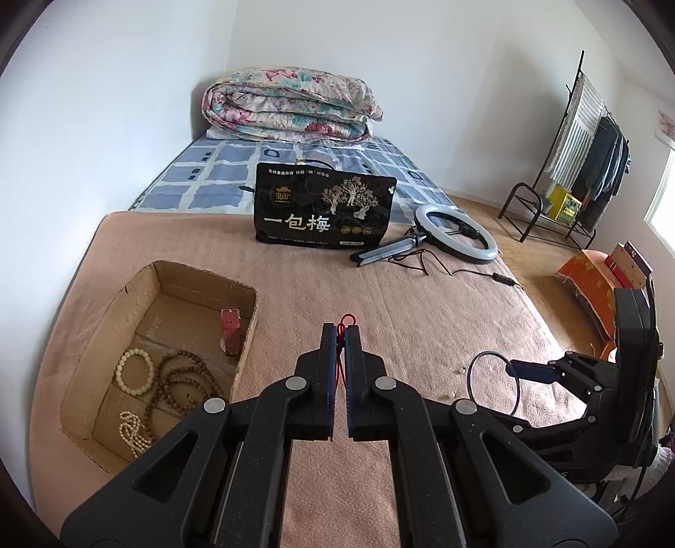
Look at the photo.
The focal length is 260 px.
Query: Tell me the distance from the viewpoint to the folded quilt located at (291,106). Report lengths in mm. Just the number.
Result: 889
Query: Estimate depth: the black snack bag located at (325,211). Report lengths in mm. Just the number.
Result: 439
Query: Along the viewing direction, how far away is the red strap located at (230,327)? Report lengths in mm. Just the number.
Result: 255
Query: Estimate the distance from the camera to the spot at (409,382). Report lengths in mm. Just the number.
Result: 316
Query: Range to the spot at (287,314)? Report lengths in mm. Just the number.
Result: 359
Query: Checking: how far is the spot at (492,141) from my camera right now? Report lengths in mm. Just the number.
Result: 1584
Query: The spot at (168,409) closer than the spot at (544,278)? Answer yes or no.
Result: Yes
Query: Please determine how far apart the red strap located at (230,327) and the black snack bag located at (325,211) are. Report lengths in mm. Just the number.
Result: 260
